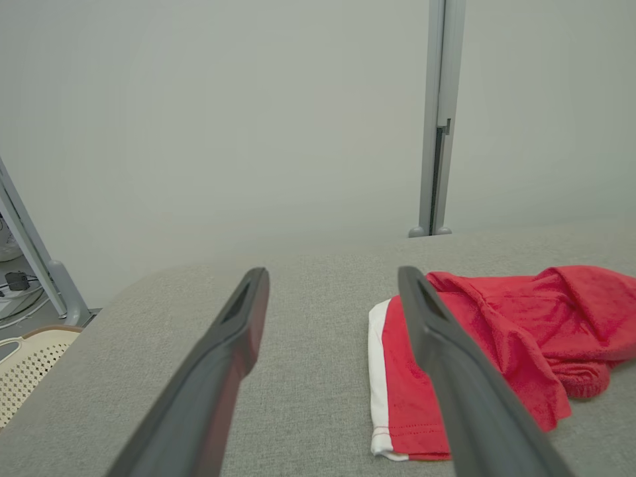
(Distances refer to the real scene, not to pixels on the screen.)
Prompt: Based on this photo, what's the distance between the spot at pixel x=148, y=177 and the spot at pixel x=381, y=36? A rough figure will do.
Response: 24 in

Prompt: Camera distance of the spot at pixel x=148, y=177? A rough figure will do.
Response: 31 in

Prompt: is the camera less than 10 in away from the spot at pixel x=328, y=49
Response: no

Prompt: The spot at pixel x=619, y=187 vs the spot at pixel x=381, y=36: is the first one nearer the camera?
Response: no

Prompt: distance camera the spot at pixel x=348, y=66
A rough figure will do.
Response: 27 in

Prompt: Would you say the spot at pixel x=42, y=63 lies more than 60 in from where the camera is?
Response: no

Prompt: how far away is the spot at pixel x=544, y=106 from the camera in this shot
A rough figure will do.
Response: 27 in

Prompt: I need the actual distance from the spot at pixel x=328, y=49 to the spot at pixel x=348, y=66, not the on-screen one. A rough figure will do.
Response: 2 in

